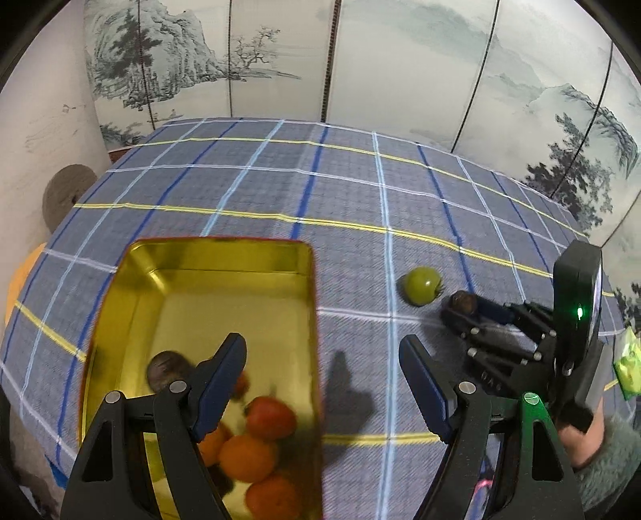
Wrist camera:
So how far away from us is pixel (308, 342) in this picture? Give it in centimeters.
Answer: The camera is 19.5 cm from pixel (308, 342).
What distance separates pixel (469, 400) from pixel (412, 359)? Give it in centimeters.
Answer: Just about 3.6 cm.
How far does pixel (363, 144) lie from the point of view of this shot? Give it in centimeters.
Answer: Looks like 43.1 cm.
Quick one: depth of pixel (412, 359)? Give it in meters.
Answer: I'd say 0.097 m.
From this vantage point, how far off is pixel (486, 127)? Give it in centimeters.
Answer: Around 62.4 cm.
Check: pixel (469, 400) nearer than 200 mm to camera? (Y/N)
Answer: Y
